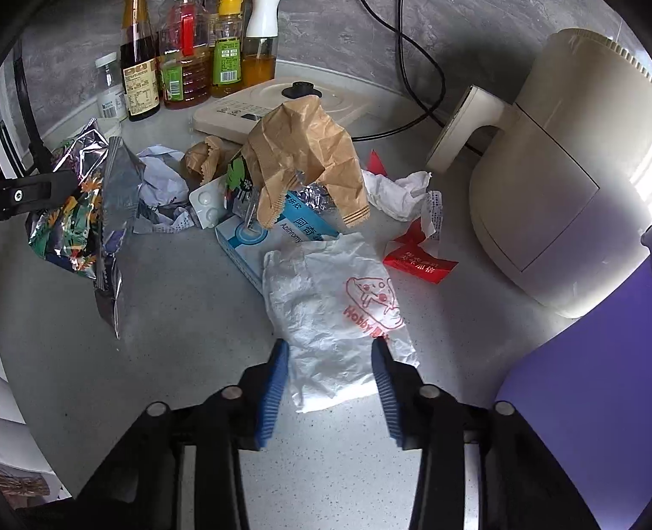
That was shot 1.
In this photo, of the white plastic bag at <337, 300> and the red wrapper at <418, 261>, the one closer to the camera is the white plastic bag.
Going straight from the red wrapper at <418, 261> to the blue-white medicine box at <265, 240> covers 11 cm.
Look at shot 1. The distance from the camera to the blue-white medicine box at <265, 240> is 16 cm.
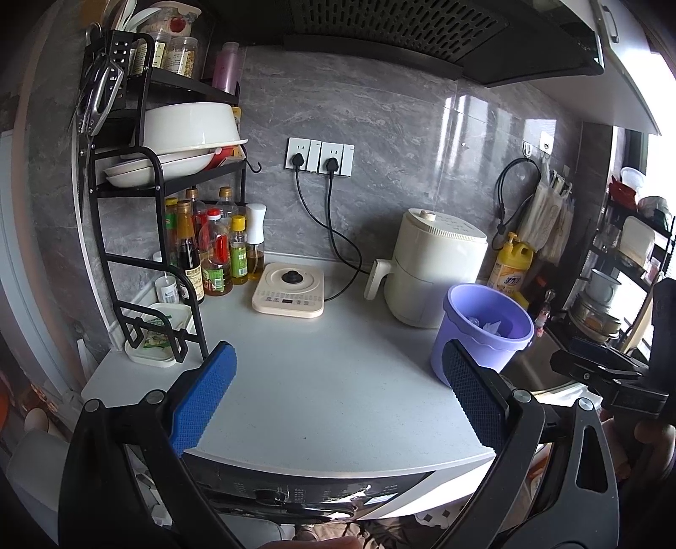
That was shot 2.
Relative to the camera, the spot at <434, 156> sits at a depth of 64 cm.
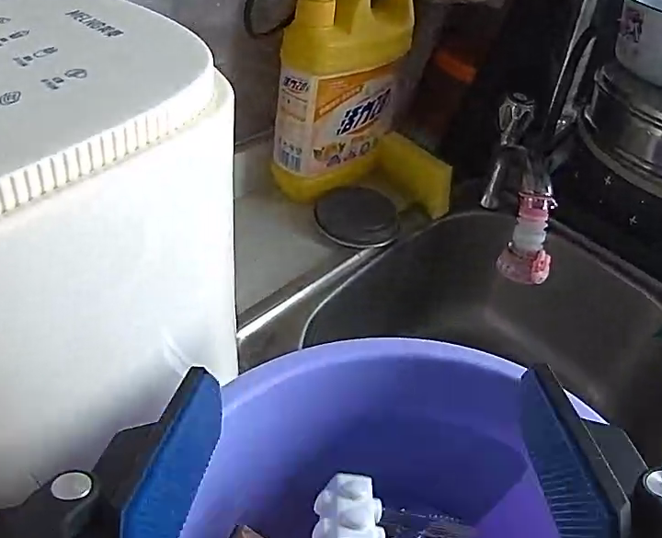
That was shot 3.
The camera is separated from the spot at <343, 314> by 51 cm.
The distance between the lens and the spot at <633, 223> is 54 cm.
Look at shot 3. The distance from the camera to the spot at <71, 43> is 20 cm.
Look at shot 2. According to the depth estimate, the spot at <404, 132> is 61 cm from the camera.
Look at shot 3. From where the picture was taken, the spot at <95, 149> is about 15 cm away.
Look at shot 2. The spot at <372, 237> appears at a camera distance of 75 cm.
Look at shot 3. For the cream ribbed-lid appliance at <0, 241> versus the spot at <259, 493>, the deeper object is the spot at <259, 493>.
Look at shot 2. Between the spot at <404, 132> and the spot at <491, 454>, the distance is 77 cm.
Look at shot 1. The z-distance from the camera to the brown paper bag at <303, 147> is 12 cm.
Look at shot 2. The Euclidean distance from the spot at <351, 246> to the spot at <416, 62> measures 56 cm.
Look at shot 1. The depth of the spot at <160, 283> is 16 cm.
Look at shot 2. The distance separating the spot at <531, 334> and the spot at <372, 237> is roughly 51 cm.
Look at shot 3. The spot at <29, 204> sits 14 cm from the camera.
